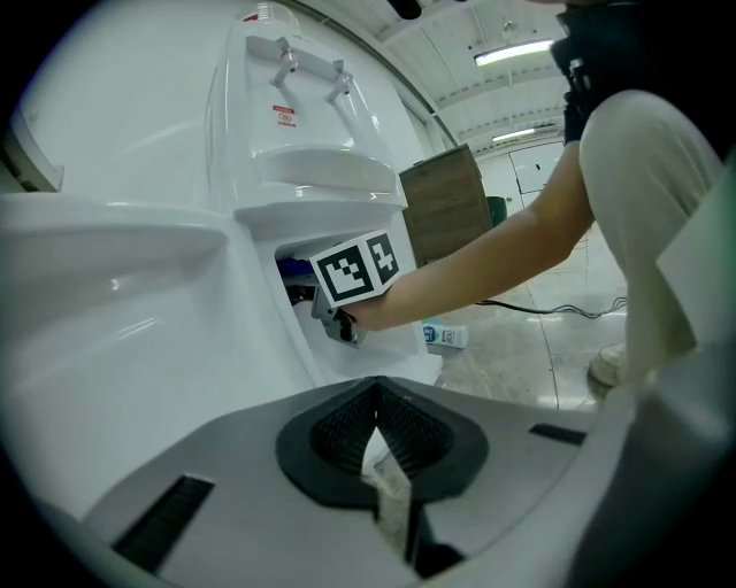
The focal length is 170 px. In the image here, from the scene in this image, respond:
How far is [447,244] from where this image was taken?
2.910ft

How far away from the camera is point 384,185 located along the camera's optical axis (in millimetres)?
244

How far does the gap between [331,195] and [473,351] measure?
1.622 ft

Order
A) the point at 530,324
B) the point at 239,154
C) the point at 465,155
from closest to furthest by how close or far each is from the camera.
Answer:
the point at 239,154, the point at 530,324, the point at 465,155

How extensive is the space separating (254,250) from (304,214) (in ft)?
0.23

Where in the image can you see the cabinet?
[301, 302]

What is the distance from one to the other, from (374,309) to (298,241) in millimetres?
126

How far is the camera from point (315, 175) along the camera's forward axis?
159 mm

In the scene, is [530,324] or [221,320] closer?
[221,320]

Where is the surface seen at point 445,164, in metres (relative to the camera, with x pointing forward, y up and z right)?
(0.729, 0.664, 0.389)

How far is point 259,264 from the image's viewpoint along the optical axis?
0.15m

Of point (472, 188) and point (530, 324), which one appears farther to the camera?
point (472, 188)

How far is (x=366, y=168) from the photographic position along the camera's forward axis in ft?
0.64

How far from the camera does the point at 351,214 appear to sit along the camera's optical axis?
23.6 cm

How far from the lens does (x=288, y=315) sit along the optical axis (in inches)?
7.25

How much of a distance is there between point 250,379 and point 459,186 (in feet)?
3.39

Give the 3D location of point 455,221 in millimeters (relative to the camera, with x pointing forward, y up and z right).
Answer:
(817, 382, 452)

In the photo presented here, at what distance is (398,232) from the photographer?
0.36 m
